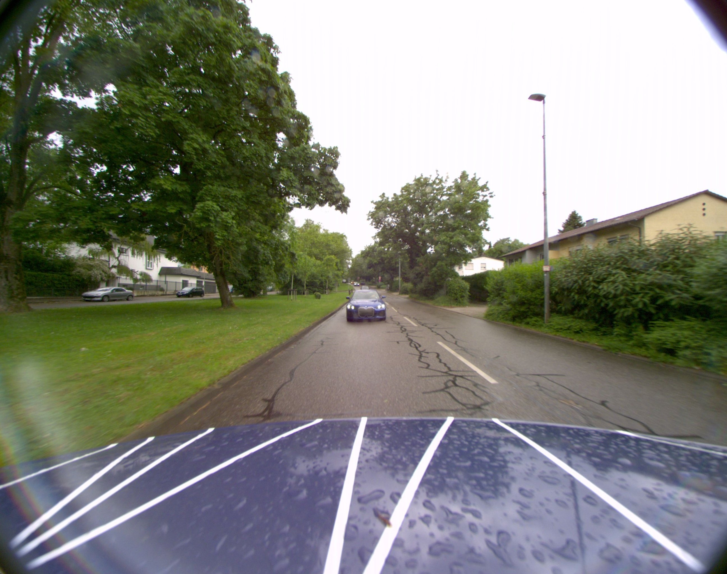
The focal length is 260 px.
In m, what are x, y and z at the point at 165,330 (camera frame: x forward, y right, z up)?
(8.60, -6.70, -1.36)

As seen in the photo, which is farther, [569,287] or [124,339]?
[569,287]

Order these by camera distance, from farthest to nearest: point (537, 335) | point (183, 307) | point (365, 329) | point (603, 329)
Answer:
point (183, 307), point (365, 329), point (537, 335), point (603, 329)

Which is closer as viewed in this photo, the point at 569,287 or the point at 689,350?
the point at 689,350

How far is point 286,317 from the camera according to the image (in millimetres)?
12507

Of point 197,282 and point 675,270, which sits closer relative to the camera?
point 675,270

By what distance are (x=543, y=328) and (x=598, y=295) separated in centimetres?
269

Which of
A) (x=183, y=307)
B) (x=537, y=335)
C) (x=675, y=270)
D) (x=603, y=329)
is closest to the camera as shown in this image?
(x=675, y=270)

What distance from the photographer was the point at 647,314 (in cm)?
607

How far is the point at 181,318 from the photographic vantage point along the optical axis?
1114 cm

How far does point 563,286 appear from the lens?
8390 mm

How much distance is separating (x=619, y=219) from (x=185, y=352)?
38326mm

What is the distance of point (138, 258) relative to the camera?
39.4 metres

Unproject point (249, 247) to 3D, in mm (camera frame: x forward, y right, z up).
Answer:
(14665, -6656, 2432)

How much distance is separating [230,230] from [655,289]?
1178 cm

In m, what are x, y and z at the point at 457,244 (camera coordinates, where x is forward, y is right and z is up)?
(20.40, 7.43, 3.59)

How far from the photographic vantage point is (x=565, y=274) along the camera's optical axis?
9076 millimetres

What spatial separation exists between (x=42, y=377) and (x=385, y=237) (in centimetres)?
2746

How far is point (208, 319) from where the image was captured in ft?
36.4

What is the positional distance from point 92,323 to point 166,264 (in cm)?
4440

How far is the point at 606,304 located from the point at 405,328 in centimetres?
604

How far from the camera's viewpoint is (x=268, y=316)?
42.7 ft

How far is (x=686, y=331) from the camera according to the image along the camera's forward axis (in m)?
5.44
